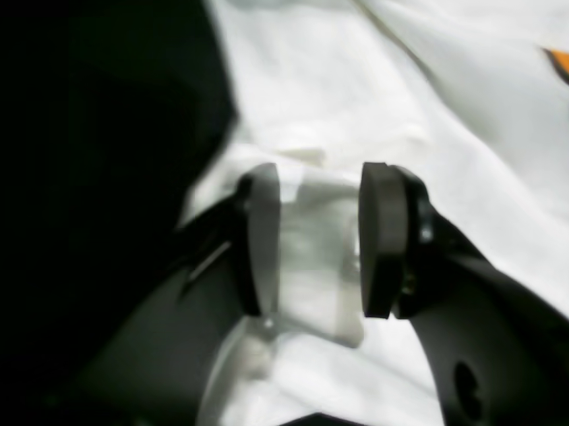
Query: Is the surface at (x=415, y=386) nearer to the point the photo was taken from than the surface at (x=278, y=55)? (yes/no)
Result: yes
Query: How far into the scene is the surface at (x=453, y=200), counting from the camera? Reply in plain English.
Result: About 163 millimetres.
Query: What's the distance from my viewpoint to the surface at (x=222, y=164)? Reply in plain English.
Result: Roughly 178 millimetres.
Query: Checking: how far is the surface at (x=502, y=1) from my camera right now? Reply in plain English.
Result: About 176 millimetres from the camera.
Query: Give me the depth of the surface at (x=486, y=49). Reply in plain English.
Result: Around 163 millimetres.
Query: Need depth of the surface at (x=269, y=370) from the camera. Reply in plain English.
Result: About 162 millimetres.
